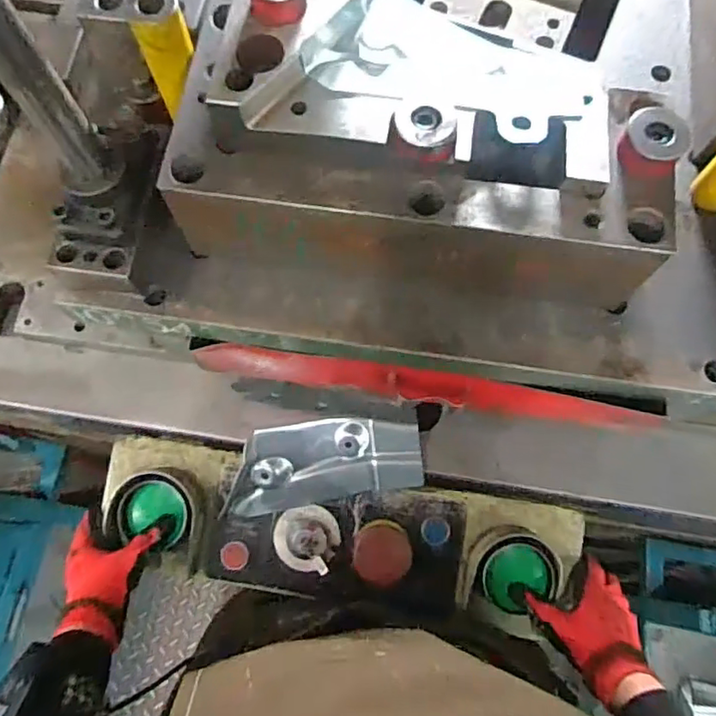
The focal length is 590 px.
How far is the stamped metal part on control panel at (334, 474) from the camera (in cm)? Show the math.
Edge pixels: (234, 479), (421, 444)
True size ≈ 19.7 cm
Size in pixels = √((421 - 234)² + (479 - 444)²) = 190 px
Depth = focal length × true size / size in pixels = 590 × 19.7 / 190 = 61.2 cm
